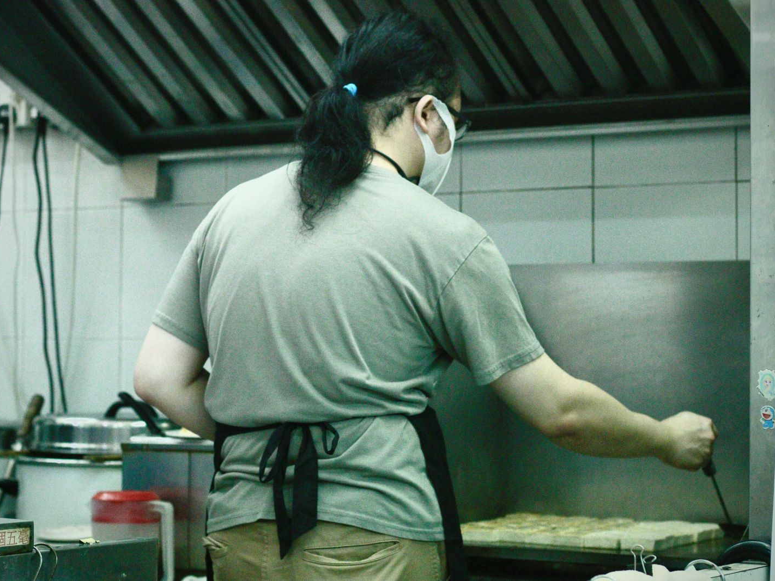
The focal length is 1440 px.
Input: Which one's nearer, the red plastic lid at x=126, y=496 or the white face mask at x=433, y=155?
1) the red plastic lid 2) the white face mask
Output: 2
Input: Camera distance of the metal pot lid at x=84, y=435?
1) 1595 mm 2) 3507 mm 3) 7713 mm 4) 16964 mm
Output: 2
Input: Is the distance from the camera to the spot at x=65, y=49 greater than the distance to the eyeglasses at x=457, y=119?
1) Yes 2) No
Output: 1
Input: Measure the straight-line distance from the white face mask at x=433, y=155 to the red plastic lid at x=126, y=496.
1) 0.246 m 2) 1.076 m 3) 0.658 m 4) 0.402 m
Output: 2
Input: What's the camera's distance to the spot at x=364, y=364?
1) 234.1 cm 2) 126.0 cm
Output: 1
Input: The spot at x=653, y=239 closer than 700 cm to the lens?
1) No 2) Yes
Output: 2
